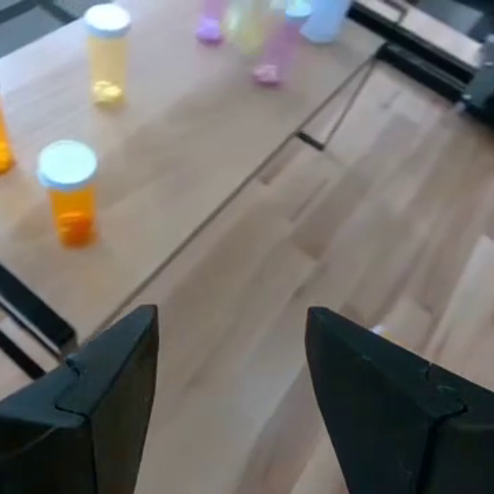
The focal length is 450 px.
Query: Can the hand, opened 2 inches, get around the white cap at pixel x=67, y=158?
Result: Yes.
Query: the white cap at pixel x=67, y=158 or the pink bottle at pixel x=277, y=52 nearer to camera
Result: The white cap.
